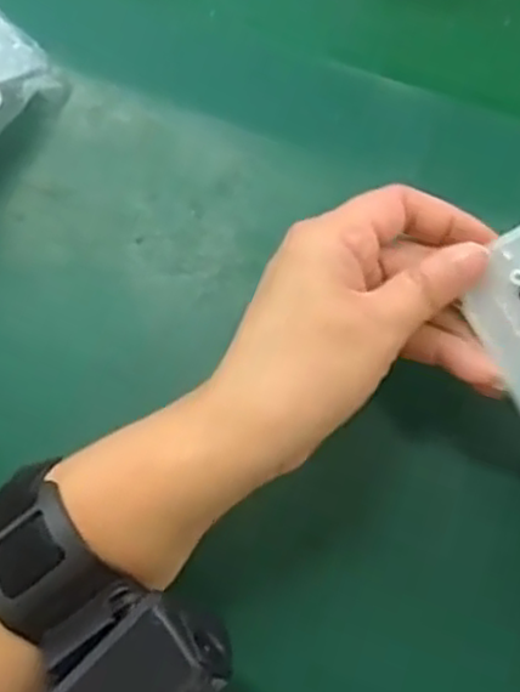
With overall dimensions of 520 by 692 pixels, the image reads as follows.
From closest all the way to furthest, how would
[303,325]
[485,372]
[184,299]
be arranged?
[303,325]
[485,372]
[184,299]

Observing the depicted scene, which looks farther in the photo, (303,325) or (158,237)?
(158,237)

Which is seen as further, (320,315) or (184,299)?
(184,299)

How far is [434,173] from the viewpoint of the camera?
36.6cm

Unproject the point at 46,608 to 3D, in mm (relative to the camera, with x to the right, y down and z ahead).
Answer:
(-67, 82, 266)

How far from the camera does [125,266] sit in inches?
14.13

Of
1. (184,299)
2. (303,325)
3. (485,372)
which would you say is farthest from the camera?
(184,299)

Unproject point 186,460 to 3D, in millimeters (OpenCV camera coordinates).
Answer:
(-23, 36, 260)

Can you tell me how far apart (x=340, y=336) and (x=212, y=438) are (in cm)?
5.2

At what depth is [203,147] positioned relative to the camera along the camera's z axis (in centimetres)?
36.9

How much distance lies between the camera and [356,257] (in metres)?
0.280

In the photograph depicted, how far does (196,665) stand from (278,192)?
202 mm

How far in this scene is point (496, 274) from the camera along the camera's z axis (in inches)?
11.50

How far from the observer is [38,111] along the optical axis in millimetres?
366

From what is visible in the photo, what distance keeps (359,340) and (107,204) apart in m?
0.154

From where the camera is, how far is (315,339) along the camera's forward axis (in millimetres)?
262

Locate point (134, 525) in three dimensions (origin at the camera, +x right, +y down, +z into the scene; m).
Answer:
(-0.039, 0.056, 0.262)

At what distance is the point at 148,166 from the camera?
0.367m

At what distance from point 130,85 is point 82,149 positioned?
0.131 ft

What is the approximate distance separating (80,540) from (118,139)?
189 mm

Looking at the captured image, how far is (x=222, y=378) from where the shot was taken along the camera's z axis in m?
0.269

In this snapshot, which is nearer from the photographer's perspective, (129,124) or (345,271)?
(345,271)
